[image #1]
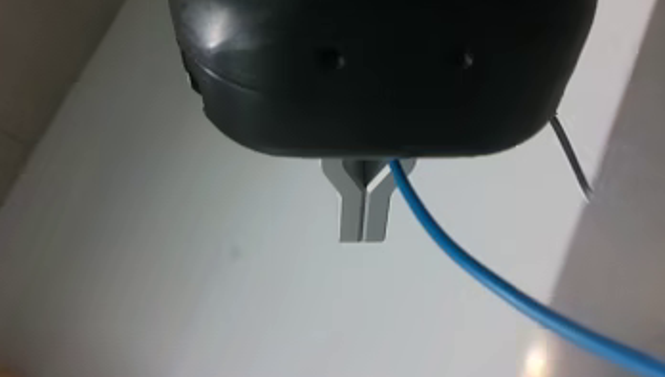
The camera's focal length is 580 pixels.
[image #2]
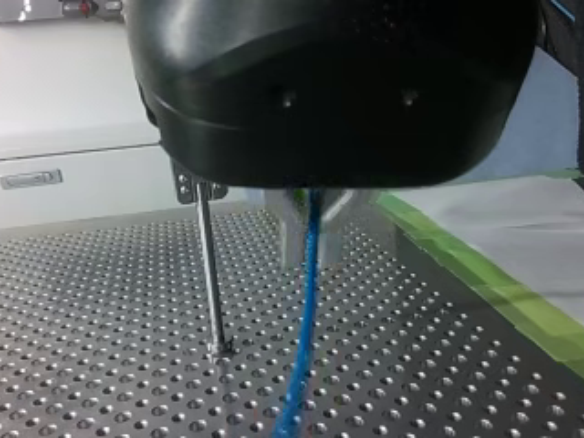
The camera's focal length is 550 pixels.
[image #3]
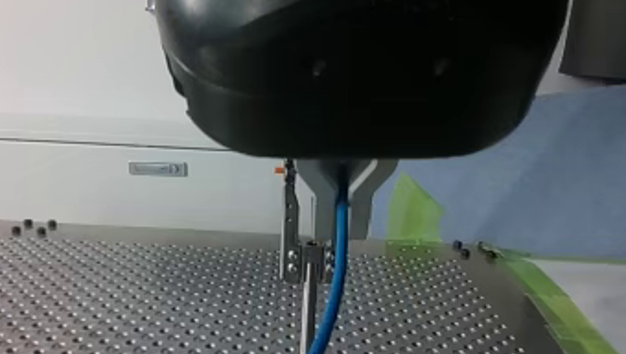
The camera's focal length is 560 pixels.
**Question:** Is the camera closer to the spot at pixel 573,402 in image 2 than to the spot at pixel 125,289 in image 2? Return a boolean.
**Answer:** True

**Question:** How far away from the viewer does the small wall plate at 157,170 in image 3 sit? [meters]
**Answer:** 1.13

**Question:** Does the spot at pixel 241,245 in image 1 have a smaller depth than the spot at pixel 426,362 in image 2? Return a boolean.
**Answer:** False

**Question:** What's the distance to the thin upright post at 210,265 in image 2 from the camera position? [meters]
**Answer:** 0.35

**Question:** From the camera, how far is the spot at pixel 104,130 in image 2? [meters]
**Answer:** 1.28

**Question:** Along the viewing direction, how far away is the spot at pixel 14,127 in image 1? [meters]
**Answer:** 2.02

